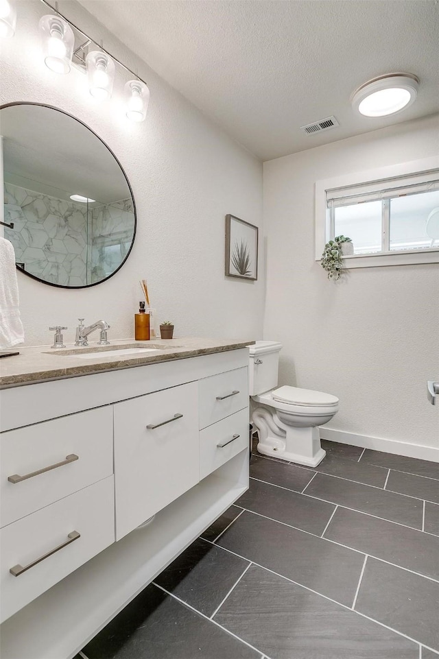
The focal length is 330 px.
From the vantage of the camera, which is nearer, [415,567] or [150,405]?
[150,405]

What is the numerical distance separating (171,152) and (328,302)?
1.62 m

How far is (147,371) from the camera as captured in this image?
106 centimetres

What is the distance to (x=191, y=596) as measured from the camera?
1.17m

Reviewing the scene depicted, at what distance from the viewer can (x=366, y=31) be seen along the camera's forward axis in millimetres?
1610

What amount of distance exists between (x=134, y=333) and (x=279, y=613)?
1.29m

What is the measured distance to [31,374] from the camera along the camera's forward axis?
74 cm

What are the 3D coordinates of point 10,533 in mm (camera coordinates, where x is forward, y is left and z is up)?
(714, 455, -444)

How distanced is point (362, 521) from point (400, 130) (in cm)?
257

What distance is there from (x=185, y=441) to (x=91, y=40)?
5.65 ft

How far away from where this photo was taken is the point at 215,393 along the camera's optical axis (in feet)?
4.58

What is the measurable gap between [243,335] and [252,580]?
5.76ft

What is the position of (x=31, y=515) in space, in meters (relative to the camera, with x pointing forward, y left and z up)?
(0.75, 0.43, -0.43)

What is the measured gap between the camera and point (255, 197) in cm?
286

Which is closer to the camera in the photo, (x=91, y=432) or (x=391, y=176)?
(x=91, y=432)

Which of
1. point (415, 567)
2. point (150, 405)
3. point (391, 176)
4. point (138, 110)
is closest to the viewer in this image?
point (150, 405)

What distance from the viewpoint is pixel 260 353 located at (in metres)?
2.39

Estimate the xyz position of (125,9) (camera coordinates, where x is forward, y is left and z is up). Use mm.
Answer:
(1477, 425, 1444)

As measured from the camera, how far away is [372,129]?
8.04 ft

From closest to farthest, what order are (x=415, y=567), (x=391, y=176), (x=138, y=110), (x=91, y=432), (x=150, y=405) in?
(x=91, y=432), (x=150, y=405), (x=415, y=567), (x=138, y=110), (x=391, y=176)

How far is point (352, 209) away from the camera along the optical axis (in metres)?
2.66

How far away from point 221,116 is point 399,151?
1309 mm
